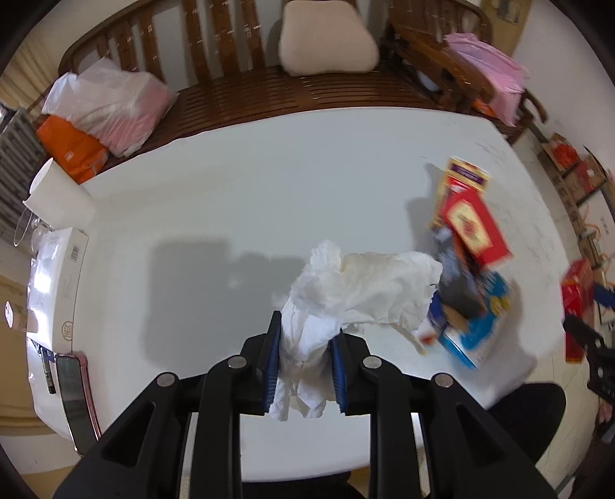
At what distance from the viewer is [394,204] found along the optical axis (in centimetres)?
26.1

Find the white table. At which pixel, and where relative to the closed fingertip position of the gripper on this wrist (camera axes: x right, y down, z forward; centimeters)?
(231,184), offset (-9.1, -12.7, 14.3)

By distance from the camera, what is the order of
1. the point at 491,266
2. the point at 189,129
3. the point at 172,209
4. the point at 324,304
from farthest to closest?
the point at 189,129 > the point at 172,209 > the point at 491,266 > the point at 324,304

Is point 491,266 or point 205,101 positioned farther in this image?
point 205,101

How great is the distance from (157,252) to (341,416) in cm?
26.7

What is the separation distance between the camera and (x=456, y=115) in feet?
1.11

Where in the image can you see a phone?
(73, 391)

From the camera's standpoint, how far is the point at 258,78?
2.449 feet

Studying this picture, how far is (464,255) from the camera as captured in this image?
0.606 feet

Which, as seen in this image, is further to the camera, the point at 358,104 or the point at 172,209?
the point at 358,104

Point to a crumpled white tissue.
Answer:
(346, 295)

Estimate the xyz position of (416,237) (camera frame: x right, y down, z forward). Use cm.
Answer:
(12.6, -2.4, 24.5)

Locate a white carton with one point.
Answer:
(58, 284)

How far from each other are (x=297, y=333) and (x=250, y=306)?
138 millimetres

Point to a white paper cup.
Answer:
(58,195)

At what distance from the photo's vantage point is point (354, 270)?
0.310 feet

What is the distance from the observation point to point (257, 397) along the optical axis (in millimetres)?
65

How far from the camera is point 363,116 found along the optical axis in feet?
1.06

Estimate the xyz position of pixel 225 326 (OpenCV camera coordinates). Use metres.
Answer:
(-0.076, 0.066, 0.214)

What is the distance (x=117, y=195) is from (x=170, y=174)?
4.24 inches

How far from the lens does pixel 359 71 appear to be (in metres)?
0.74

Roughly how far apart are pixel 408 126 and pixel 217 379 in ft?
1.35
